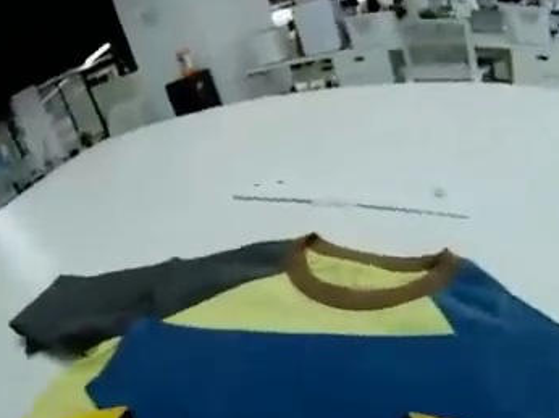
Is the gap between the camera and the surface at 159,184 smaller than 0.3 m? No.
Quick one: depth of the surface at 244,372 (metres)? 0.19 m.
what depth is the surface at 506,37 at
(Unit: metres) 1.54 m.
